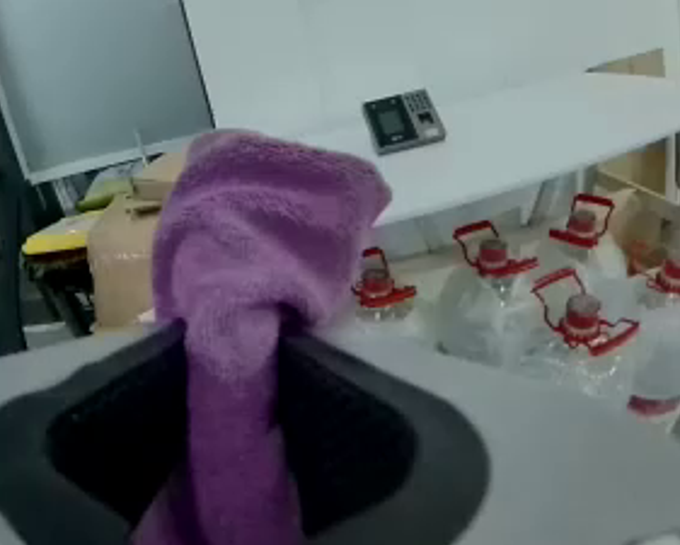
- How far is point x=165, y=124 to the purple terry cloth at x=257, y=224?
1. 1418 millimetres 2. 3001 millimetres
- 1
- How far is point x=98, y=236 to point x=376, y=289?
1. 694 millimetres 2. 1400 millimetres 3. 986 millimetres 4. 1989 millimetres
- 1
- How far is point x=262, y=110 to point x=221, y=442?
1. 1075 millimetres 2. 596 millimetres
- 1
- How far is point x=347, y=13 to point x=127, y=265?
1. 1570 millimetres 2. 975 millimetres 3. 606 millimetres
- 2
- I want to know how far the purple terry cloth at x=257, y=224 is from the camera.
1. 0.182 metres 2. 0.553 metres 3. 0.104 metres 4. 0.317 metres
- 3
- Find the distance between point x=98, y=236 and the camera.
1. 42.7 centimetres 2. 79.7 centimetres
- 2
